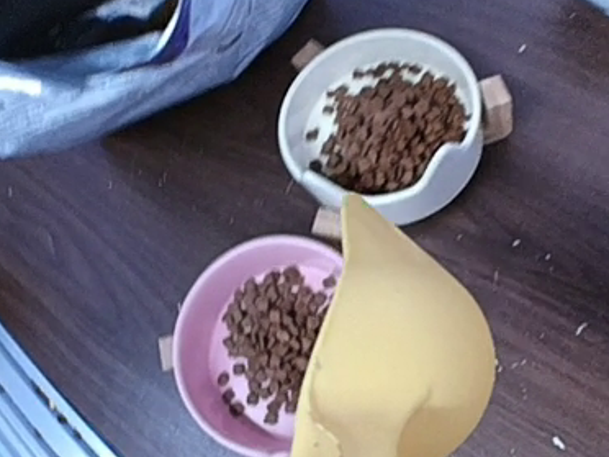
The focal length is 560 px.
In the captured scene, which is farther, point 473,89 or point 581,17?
point 581,17

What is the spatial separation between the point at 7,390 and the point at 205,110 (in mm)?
302

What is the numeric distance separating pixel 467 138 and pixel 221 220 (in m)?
0.191

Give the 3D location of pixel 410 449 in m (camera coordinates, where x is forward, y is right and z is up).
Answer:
(0.110, 0.022, -0.047)

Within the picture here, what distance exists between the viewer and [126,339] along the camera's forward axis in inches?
15.95

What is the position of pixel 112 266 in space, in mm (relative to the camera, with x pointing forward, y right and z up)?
(434, -157, -29)

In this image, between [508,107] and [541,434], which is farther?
[508,107]

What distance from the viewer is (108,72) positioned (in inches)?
10.74

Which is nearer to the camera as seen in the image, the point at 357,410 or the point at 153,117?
the point at 357,410

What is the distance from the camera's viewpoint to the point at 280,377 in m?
0.320

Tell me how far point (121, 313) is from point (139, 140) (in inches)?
6.08

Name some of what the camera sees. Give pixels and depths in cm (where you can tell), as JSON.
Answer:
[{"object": "cream bowl", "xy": [392, 128], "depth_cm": 33.4}, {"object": "purple-and-white bag", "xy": [66, 9]}, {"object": "pink bowl", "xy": [272, 338], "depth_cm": 32.9}, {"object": "yellow scoop", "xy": [400, 354], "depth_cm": 11.7}]

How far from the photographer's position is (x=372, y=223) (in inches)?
5.98

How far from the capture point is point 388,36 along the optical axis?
1.160 feet

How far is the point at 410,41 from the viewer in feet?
1.145

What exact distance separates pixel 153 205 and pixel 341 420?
1.198 ft

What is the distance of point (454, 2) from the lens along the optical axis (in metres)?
0.409

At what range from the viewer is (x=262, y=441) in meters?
0.307
